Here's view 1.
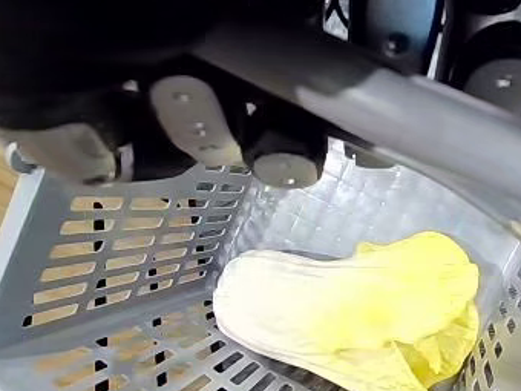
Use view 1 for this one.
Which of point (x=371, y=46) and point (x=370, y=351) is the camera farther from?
Point (x=370, y=351), it's more distant.
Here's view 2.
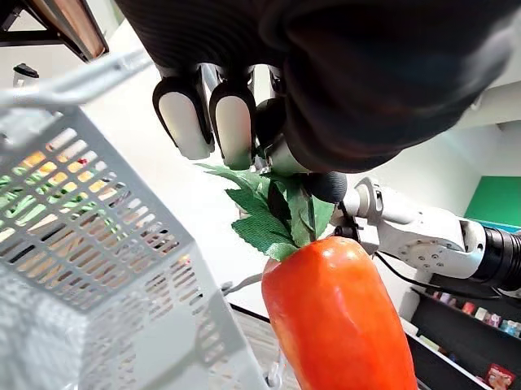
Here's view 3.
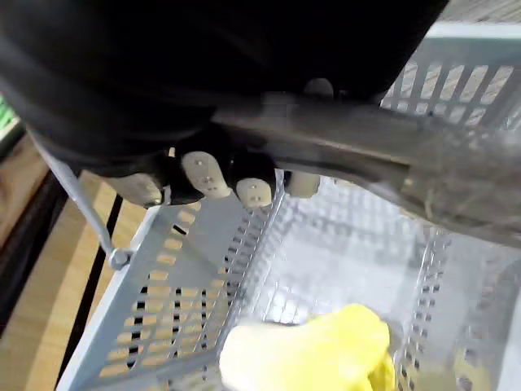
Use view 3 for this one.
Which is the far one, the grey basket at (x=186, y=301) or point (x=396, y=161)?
That would be the grey basket at (x=186, y=301).
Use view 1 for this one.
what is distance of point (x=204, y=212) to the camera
It's roughly 33.7 centimeters from the lens.
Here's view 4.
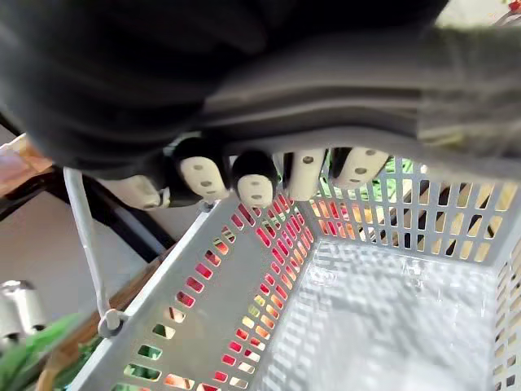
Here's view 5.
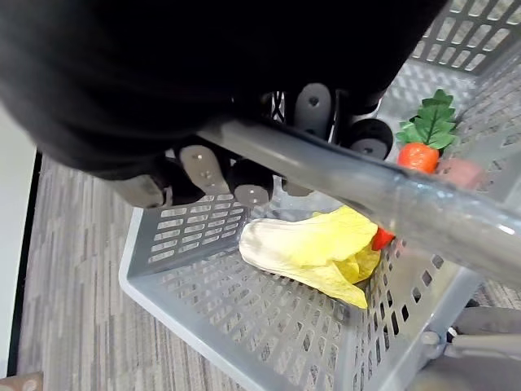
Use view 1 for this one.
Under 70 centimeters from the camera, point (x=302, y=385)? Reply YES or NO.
YES
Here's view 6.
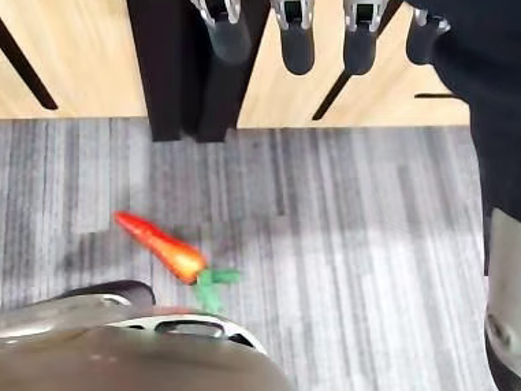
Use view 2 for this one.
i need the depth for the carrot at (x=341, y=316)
It's roughly 10.2 centimeters from the lens.
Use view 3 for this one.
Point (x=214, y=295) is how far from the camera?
Estimated at 30.4 centimeters.
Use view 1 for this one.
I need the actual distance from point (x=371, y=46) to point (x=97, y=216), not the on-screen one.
I'd say 22.4 centimeters.
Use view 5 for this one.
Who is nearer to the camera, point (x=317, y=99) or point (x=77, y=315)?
Point (x=317, y=99) is closer.
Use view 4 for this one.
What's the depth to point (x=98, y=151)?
Looks like 6.4 centimeters.
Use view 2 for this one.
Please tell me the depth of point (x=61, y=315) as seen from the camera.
The camera is 27.4 centimeters from point (x=61, y=315).
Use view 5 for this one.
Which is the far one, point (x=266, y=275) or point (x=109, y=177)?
Probably point (x=266, y=275).
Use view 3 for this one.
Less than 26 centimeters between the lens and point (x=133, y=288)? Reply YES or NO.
YES
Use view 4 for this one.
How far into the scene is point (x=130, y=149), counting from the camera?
Somewhere near 6.5 centimeters.
